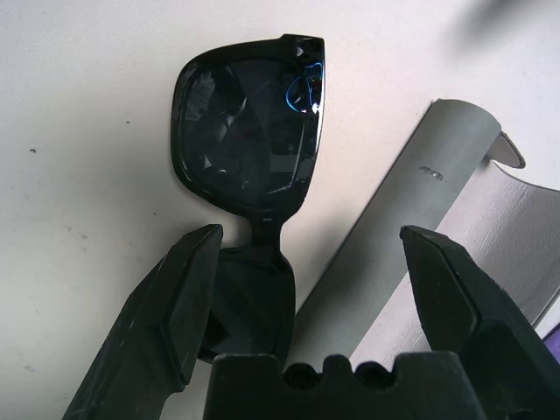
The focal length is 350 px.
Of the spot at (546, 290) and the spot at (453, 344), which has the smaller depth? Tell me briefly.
The nearer one is the spot at (453, 344).
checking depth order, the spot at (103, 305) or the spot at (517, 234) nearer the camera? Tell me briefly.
It looks like the spot at (103, 305) is nearer.
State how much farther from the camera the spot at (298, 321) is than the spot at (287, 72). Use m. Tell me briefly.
The spot at (298, 321) sits 0.056 m further back.
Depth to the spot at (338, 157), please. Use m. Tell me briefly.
Roughly 0.155 m from the viewpoint.
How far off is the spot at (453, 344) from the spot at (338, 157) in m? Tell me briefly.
Around 0.091 m, point to point.
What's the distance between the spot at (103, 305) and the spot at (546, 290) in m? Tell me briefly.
~0.206 m
